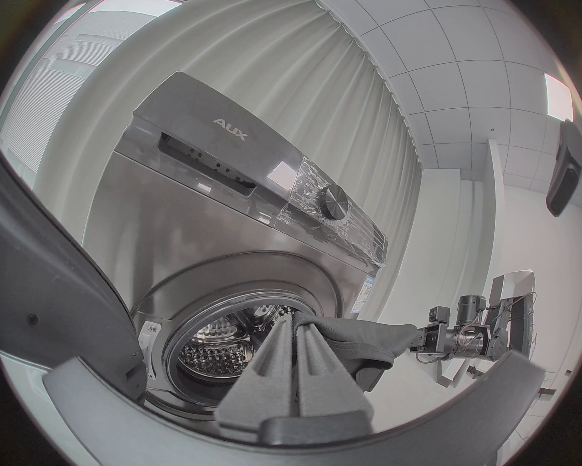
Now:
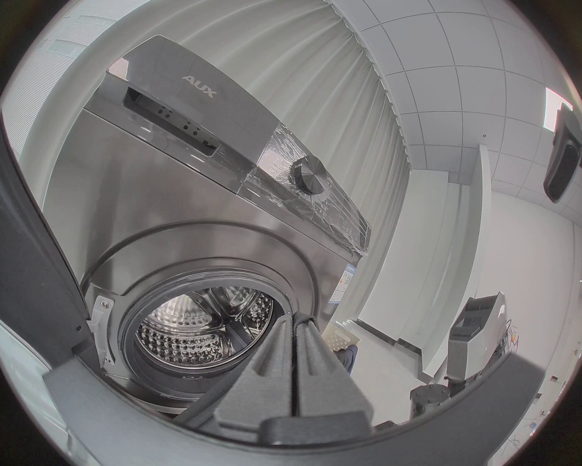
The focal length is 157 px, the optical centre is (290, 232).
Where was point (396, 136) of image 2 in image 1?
[405, 138]
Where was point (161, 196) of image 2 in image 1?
[203, 234]
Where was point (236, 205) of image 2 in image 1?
[270, 236]
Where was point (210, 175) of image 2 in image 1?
[247, 212]
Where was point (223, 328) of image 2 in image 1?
[247, 337]
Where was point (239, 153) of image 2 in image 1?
[271, 191]
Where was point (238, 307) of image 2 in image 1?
[262, 317]
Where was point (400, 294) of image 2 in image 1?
[419, 298]
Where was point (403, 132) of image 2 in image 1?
[412, 132]
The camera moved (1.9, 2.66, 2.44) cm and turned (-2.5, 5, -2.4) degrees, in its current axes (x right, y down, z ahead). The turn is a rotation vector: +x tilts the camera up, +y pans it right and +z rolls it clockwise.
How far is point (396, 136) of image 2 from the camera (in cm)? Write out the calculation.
In image 1: (405, 138)
Lens distortion: too large to triangulate
Depth by eye ≈ 169.4 cm
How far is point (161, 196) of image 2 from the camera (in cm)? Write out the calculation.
In image 1: (203, 234)
Lens distortion: too large to triangulate
Depth by eye ≈ 12.6 cm
